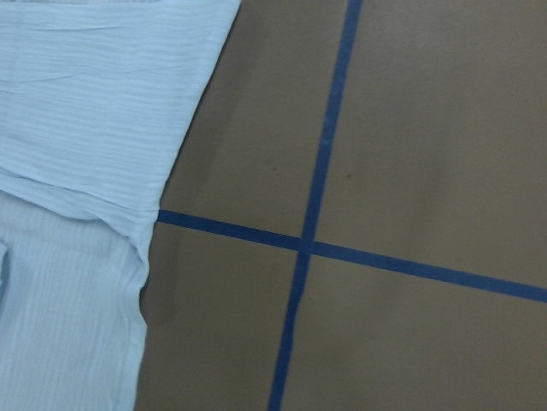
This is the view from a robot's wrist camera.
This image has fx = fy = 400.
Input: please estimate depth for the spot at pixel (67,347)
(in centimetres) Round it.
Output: 31 cm
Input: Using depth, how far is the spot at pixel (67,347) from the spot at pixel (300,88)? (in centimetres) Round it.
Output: 27 cm
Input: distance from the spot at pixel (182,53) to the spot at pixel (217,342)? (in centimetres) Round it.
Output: 22 cm
